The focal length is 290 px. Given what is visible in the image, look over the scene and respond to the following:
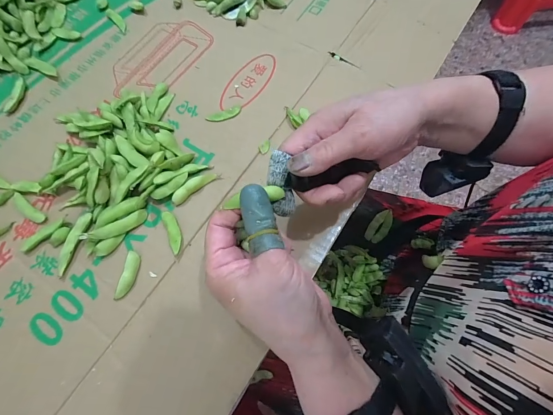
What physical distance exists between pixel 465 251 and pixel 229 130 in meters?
0.272

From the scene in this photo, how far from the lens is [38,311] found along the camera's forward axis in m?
0.262

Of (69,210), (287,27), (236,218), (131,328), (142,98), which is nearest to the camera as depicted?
(236,218)

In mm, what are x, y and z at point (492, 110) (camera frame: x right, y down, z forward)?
(174, -79, 235)

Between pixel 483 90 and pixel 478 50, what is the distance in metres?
1.341

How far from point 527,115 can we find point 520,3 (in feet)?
4.628

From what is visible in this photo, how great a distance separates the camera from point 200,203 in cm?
29.8

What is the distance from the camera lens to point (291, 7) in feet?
1.245

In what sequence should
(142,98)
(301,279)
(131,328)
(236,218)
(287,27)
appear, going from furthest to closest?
(287,27), (142,98), (131,328), (236,218), (301,279)

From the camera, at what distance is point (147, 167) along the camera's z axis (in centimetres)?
28.3

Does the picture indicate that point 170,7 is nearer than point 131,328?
No

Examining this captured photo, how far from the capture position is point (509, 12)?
47.33 inches

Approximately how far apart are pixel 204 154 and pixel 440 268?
0.283 meters

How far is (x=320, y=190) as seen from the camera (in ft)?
0.739

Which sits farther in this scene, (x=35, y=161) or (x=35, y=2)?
(x=35, y=2)

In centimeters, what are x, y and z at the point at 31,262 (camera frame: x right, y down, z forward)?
(-23.5, 5.3, 27.9)

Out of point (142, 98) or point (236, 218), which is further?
point (142, 98)

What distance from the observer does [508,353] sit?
7.34 inches

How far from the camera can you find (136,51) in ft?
1.222

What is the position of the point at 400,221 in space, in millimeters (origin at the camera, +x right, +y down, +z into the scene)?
(199, 23, 470)

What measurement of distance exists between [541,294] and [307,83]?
29.2 cm

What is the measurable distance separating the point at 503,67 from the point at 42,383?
5.431 ft

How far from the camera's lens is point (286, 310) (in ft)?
0.593
